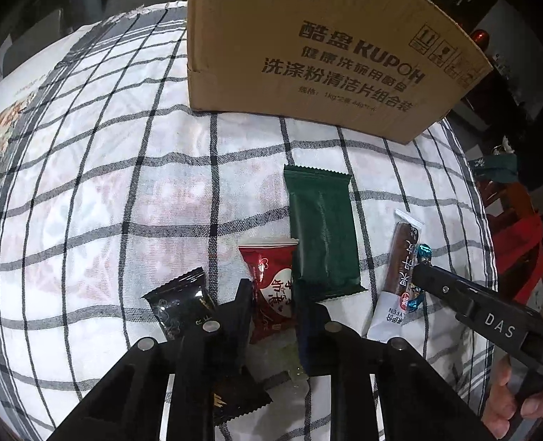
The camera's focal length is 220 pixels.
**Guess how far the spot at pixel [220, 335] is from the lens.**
73 millimetres

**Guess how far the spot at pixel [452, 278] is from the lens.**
108 millimetres

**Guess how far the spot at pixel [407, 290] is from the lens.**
132 millimetres

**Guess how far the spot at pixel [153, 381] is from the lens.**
51 millimetres

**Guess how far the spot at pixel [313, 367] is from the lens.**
64 millimetres

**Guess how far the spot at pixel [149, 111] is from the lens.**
153 millimetres

